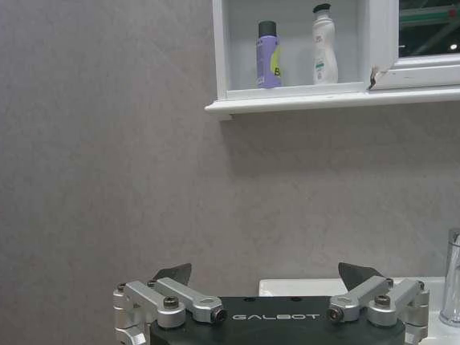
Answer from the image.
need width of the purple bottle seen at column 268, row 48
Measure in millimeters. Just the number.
42
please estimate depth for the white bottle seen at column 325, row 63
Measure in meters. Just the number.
0.568
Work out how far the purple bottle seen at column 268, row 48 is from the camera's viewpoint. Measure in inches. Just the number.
22.5
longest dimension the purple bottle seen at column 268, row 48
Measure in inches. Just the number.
4.8
